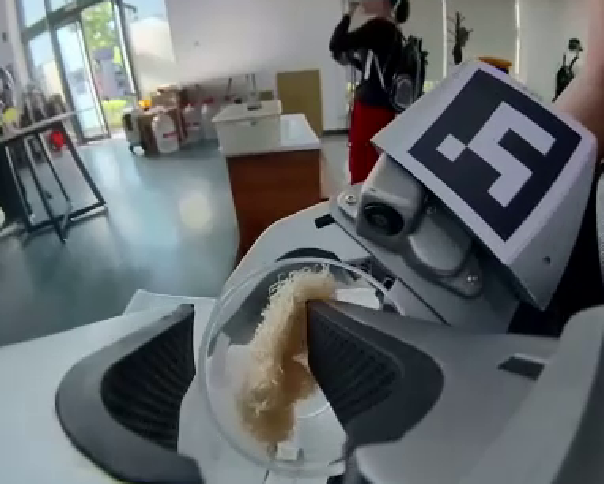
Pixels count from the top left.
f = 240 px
the point at column 120, row 283 distance from lens	36.5 in
the point at column 400, row 122 distance from lens	4.6 in
the point at column 200, row 223 distance from lens	52.1 in
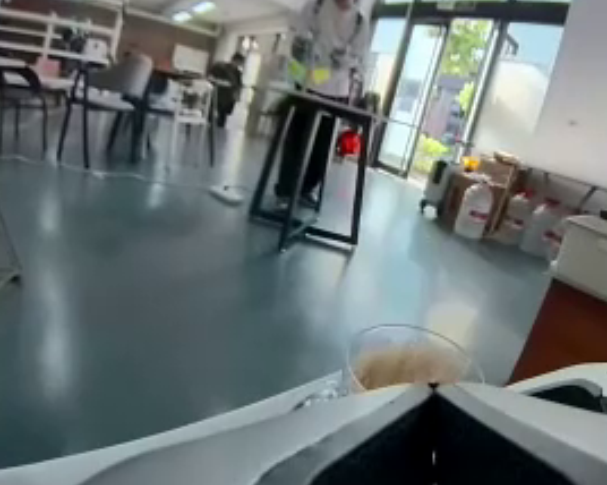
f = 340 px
the point at column 241, row 39 distance from lens	262.3 in
the point at column 127, row 152 distance from lens	114.0 in
the point at column 152, row 245 distance from lens	61.0 in
